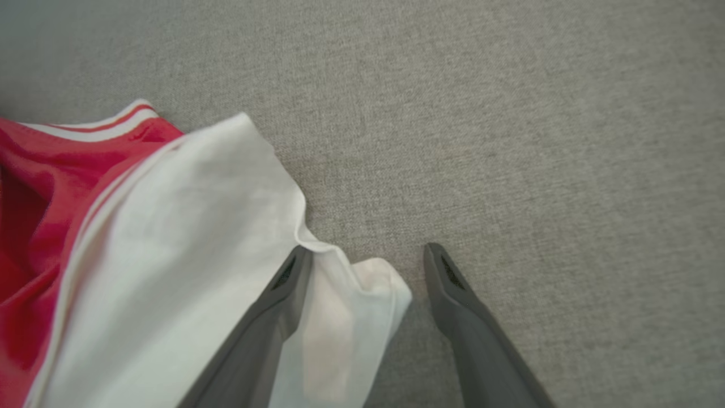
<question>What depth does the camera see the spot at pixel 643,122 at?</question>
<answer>That's 3.6 in.</answer>
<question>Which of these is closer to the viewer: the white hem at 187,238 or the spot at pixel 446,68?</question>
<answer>The white hem at 187,238 is closer to the camera.</answer>
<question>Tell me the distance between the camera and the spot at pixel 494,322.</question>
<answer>Roughly 2.9 in.</answer>
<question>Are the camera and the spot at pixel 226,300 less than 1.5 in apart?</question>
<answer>no</answer>
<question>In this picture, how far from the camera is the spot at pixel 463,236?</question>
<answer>That's 3.6 in.</answer>
